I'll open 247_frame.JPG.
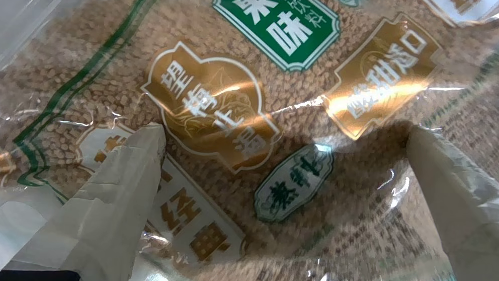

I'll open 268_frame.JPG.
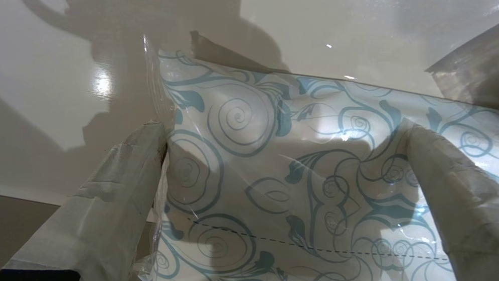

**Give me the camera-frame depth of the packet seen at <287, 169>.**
155 millimetres.

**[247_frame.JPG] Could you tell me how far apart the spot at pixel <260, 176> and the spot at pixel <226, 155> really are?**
16 millimetres.

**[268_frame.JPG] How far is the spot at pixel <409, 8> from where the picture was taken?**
154 millimetres.

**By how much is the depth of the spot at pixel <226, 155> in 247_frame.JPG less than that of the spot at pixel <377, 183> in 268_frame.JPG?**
29 millimetres.

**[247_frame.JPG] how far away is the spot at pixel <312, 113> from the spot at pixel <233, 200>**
47 millimetres.

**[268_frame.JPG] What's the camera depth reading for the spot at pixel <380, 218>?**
159 millimetres.

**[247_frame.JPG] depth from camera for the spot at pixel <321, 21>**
127 millimetres.

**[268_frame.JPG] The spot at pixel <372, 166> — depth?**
154 millimetres.

